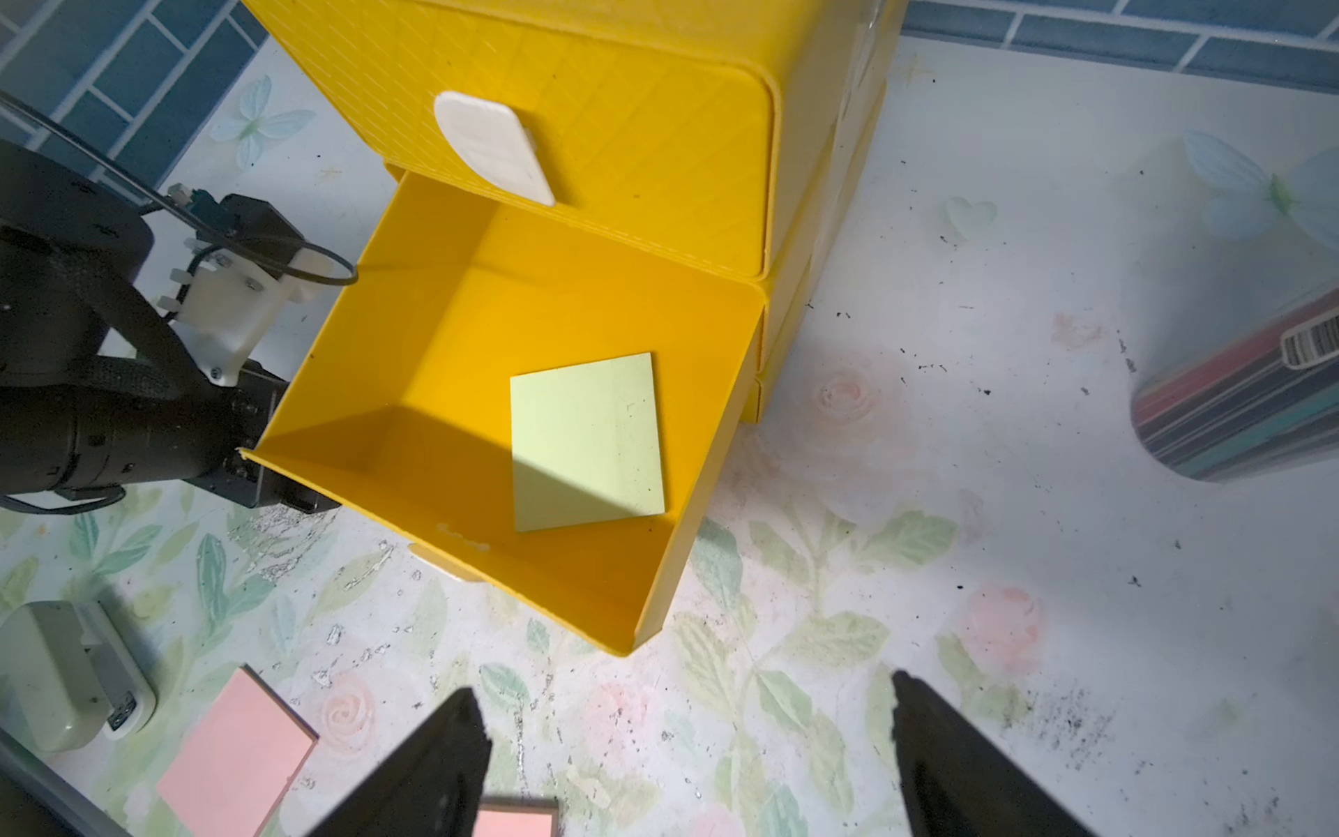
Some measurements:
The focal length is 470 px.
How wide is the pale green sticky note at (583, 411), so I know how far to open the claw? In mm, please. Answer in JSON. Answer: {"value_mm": 76}
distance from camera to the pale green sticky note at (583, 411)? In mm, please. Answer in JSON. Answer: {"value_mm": 239}
